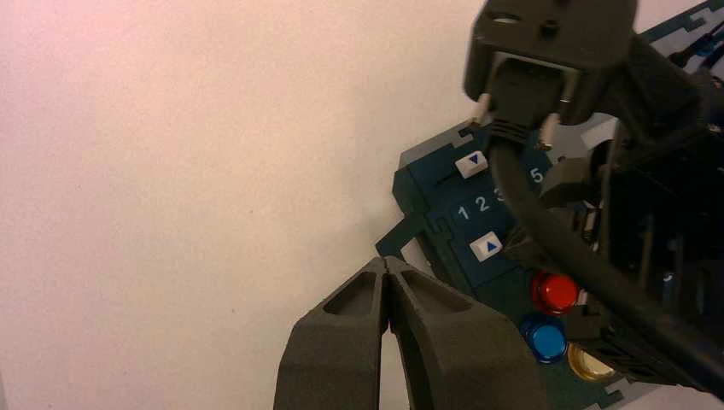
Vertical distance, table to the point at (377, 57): 0 inches
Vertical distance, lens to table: 14 inches
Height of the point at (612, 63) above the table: 10 inches
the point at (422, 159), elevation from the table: 3 inches
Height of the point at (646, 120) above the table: 9 inches
